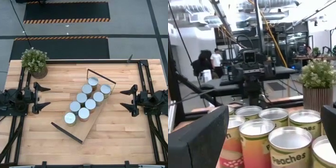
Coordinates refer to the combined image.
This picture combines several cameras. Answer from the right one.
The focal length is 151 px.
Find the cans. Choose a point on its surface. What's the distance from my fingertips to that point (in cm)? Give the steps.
Where the fingertips would meet: pixel (277, 110), depth ≈ 10.9 cm
Cans: pixel (273, 135), depth ≈ 25.0 cm
Ahead = object depth - fingertip depth = 25.0 - 10.9 = 14.1 cm
Right of the fingertips ≈ 0.7 cm
Down from the fingertips ≈ 6.5 cm
Total distance = √(ahead² + right² + down²) = √(14.1² + 0.7² + 6.5²) = 15.5 cm
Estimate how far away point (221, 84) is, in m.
1.185
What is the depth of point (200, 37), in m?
4.465
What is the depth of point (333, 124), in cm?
9.3
